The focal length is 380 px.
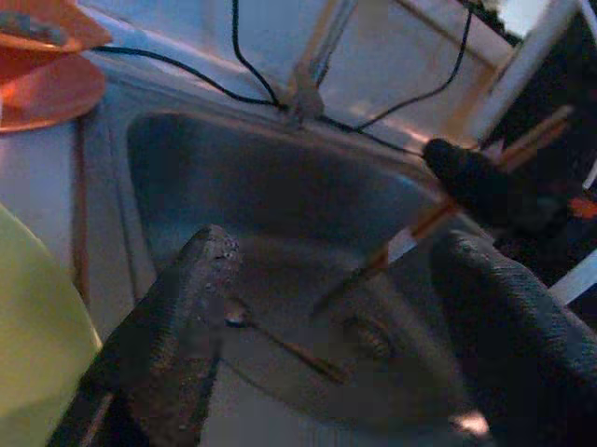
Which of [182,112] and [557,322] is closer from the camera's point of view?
[557,322]

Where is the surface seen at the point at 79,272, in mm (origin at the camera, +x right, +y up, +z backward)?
(-102, -22, -170)

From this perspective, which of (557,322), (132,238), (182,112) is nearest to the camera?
(557,322)

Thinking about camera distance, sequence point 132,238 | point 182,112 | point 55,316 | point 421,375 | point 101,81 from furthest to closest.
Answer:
point 421,375
point 182,112
point 101,81
point 132,238
point 55,316

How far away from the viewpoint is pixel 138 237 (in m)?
0.205

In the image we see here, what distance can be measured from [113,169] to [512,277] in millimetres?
240

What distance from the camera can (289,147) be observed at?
47.6 centimetres

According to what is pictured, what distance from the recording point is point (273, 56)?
0.493 m

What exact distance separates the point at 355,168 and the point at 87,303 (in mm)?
430

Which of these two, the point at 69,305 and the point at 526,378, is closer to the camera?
the point at 526,378

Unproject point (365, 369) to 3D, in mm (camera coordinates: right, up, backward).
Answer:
(77, -182, -473)

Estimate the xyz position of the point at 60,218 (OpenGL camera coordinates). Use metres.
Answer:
(-0.125, 0.003, -0.192)

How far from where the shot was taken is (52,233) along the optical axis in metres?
0.183

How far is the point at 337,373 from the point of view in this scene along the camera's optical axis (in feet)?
1.464

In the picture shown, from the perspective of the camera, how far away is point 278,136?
463 mm

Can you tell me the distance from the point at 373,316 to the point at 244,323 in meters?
0.209

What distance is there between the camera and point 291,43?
490mm

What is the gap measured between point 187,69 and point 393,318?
44.1 cm

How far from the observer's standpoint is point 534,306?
67mm

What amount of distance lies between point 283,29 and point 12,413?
0.476 m

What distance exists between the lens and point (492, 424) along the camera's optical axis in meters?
0.071

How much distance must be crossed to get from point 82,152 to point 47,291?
128 mm
